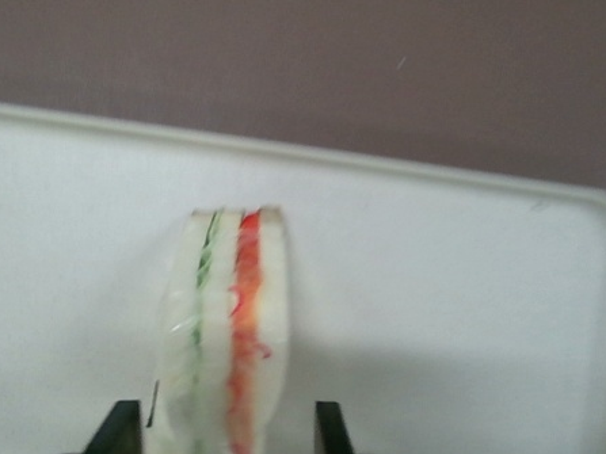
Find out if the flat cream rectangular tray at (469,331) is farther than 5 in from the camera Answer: Yep.
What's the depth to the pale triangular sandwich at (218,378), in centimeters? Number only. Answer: 19.6
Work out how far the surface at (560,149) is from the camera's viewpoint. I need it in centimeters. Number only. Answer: 28.5
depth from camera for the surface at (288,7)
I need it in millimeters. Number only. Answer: 273
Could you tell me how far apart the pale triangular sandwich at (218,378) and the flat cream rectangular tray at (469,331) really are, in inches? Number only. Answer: 5.5
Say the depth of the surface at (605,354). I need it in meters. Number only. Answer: 0.280
